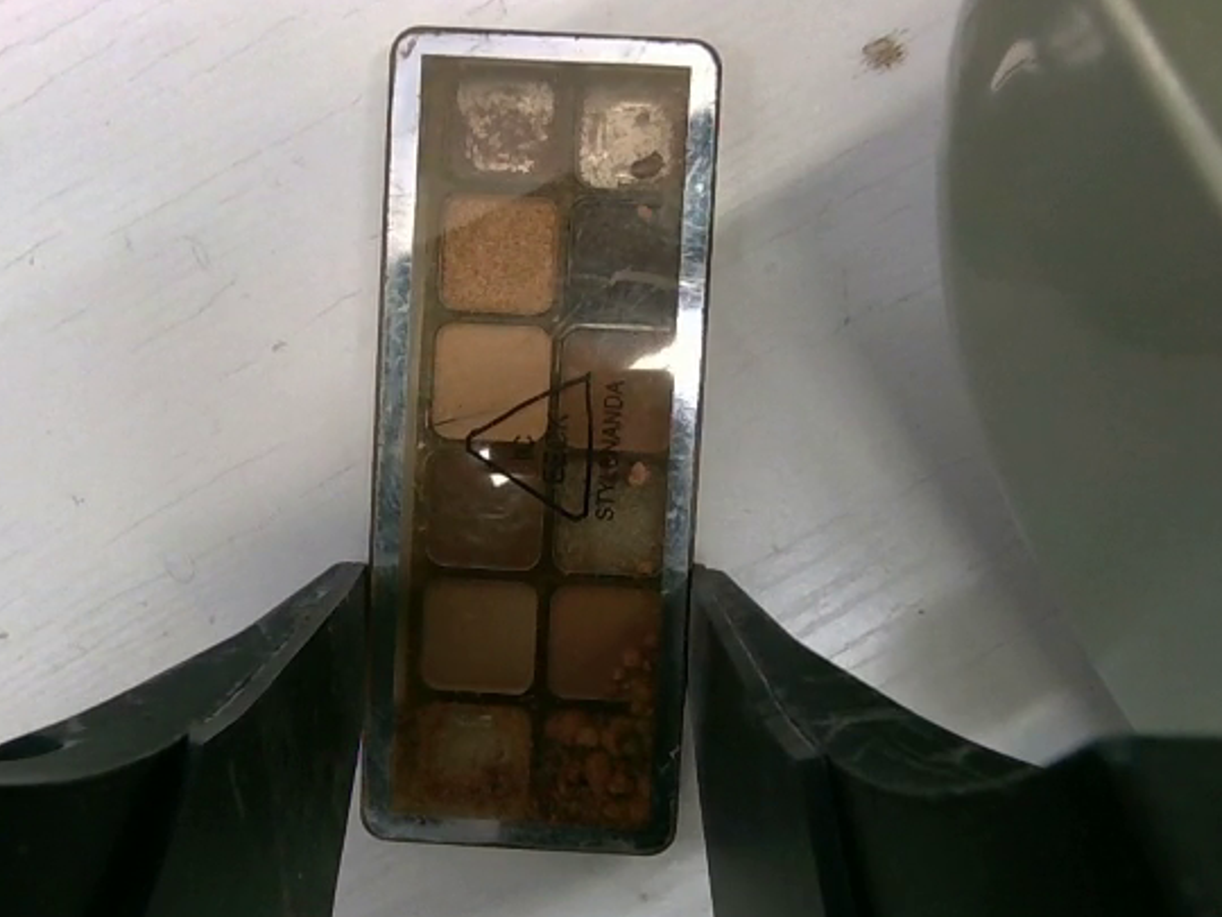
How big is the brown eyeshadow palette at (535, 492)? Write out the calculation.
Actual size: about 13.0 cm
Endpoints: (520, 845), (556, 37)
Size in the image = sqrt((556 - 520)^2 + (845 - 37)^2) = 809 px
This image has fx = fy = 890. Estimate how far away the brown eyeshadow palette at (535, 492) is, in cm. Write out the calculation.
Depth = focal length * actual size / size in the image = 890 * 13.0 / 809 = 14.3 cm
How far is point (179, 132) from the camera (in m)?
0.15
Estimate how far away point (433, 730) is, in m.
0.14
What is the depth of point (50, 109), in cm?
14.7
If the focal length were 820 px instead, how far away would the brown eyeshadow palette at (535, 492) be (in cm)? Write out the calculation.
Depth = focal length * actual size / size in the image = 820 * 13.0 / 809 = 13.2 cm
